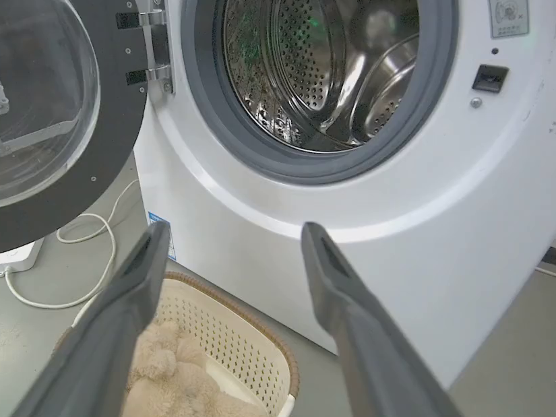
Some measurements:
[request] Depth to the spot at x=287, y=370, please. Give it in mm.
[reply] About 420 millimeters from the camera.
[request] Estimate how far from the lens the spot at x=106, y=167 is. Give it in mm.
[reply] The camera is 479 millimeters from the spot at x=106, y=167.
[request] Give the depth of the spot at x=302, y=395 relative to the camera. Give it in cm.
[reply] It's roughly 54.1 centimeters from the lens.
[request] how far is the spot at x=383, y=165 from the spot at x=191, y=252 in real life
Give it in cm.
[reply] The distance is about 41.8 centimeters.
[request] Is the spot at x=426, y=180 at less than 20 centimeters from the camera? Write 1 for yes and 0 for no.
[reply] 0
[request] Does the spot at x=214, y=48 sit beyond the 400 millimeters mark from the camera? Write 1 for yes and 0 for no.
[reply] 1
